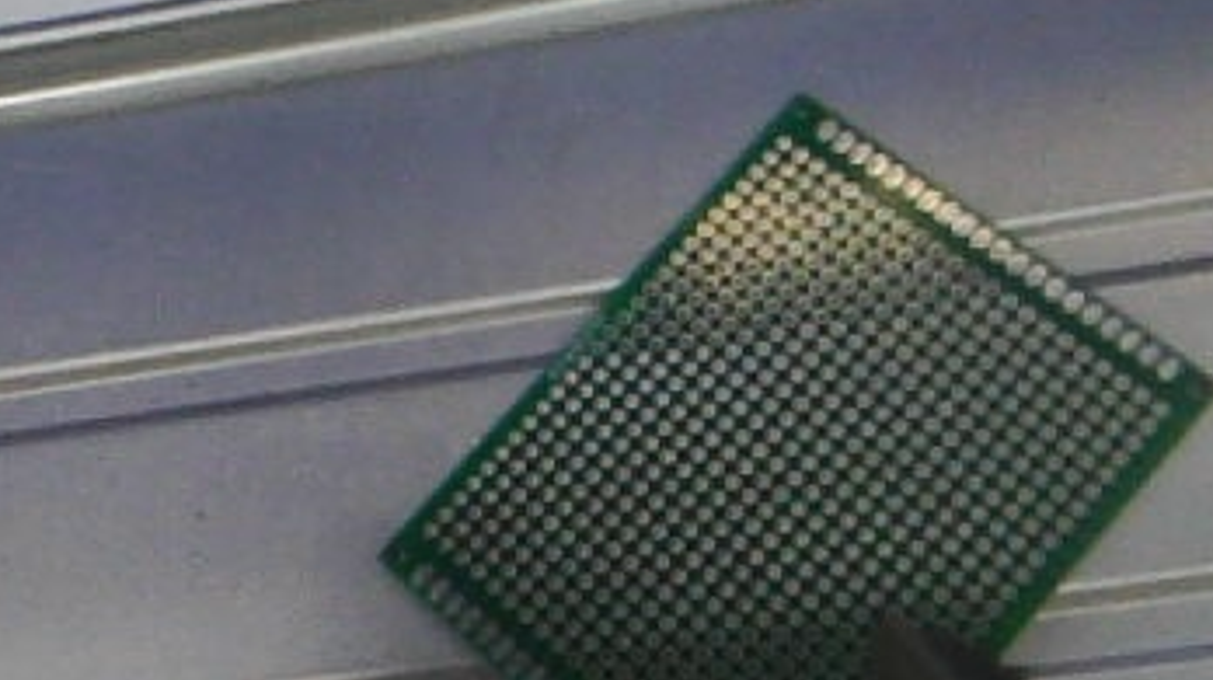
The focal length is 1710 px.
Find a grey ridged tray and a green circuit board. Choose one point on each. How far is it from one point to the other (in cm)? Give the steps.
Grey ridged tray: pixel (172, 68), depth: about 23.6 cm
Green circuit board: pixel (796, 493), depth: about 20.4 cm
Difference in the image plane: about 9.5 cm
Depth difference = 23.6 - 20.4 = 3.2 cm
Distance = sqrt(difference in the image plane^2 + depth difference^2) = sqrt(9.5^2 + 3.2^2) = 10.0 cm
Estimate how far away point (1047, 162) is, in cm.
21.4
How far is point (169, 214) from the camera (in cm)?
22.9
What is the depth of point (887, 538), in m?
0.201
